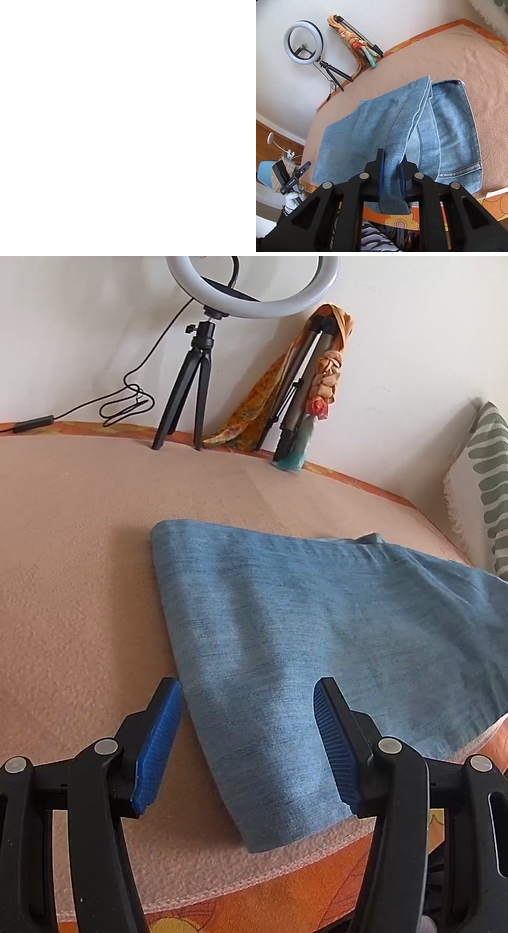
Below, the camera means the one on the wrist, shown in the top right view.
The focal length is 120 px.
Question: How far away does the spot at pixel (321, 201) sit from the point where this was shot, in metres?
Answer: 0.054 m

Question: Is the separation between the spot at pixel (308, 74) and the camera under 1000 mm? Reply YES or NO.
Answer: YES

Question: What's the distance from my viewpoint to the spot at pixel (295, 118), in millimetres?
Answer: 1175 mm

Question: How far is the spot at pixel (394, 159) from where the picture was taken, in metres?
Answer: 0.102 m

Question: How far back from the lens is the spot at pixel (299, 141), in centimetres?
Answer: 179.6 cm

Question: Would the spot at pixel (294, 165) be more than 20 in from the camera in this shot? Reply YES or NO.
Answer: YES

